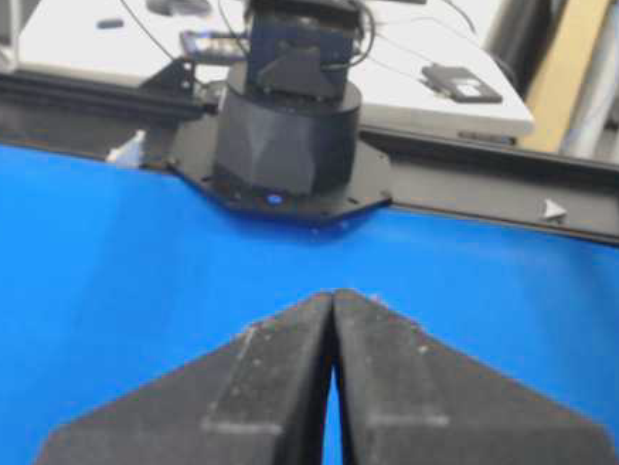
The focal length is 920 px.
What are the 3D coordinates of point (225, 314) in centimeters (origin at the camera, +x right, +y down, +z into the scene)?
(-6.0, 5.9, 66.3)

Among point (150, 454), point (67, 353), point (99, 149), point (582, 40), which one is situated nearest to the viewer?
point (150, 454)

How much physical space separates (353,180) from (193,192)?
143mm

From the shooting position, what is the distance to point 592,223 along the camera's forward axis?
0.897 meters

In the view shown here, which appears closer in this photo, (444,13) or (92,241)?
(92,241)

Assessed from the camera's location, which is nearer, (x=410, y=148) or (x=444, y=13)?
(x=410, y=148)

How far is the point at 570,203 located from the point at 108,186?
1.498 ft

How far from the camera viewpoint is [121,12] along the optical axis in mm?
1300

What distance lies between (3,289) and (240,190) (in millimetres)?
217

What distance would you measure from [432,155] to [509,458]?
3.000 ft

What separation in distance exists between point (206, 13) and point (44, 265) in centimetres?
73.1

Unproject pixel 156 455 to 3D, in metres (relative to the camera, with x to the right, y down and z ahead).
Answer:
(-0.013, 0.019, 0.080)

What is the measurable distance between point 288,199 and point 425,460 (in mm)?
702

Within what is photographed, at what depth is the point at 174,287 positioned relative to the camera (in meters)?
0.683

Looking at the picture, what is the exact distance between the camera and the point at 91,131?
92.1cm

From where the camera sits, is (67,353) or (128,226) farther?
(128,226)

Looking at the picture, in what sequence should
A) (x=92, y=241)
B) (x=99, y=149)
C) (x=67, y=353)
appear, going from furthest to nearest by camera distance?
(x=99, y=149), (x=92, y=241), (x=67, y=353)

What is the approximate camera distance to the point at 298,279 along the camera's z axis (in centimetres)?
71.8

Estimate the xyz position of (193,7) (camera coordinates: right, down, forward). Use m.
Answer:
(-0.164, -0.317, 1.326)

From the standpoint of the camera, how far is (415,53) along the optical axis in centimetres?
134.6

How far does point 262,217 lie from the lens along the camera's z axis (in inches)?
31.20

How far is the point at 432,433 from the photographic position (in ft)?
0.271

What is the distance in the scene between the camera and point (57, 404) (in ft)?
1.803
